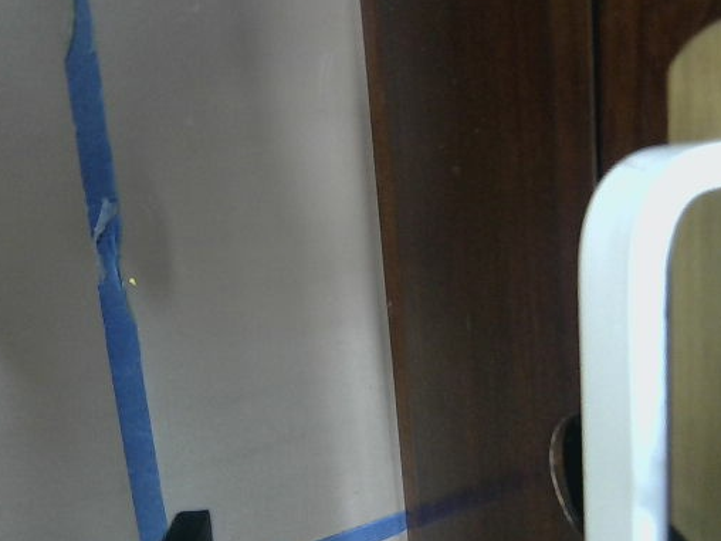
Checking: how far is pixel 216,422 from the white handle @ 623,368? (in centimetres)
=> 16 centimetres
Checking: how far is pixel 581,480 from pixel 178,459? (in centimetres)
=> 14 centimetres
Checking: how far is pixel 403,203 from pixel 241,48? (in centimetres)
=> 8 centimetres
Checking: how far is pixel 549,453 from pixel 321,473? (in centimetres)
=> 11 centimetres
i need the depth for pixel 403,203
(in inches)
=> 9 inches
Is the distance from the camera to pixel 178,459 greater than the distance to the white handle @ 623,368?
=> Yes
